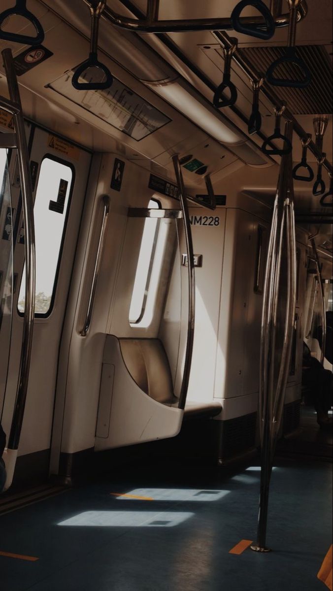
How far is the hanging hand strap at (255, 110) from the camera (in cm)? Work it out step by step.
Edge pixels: (256, 81), (254, 134)
True size ~ 25.4 cm
Apparent size = sqrt((256 - 254)**2 + (134 - 81)**2) = 53 px
Focal length ~ 690 px
Depth = focal length * true size / apparent size = 690 * 25.4 / 53 = 330.7 cm
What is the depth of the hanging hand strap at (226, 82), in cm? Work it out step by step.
Edge pixels: (236, 39), (222, 108)
True size ~ 30.0 cm
Apparent size = sqrt((236 - 222)**2 + (108 - 39)**2) = 70 px
Depth = focal length * true size / apparent size = 690 * 30.0 / 70 = 295.7 cm
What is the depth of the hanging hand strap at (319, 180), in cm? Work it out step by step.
Edge pixels: (322, 153), (322, 194)
True size ~ 32.4 cm
Apparent size = 194 - 153 = 41 px
Depth = focal length * true size / apparent size = 690 * 32.4 / 41 = 545.3 cm
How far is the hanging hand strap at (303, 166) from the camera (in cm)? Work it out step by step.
Edge pixels: (307, 134), (307, 182)
True size ~ 33.7 cm
Apparent size = 182 - 134 = 48 px
Depth = focal length * true size / apparent size = 690 * 33.7 / 48 = 484.4 cm
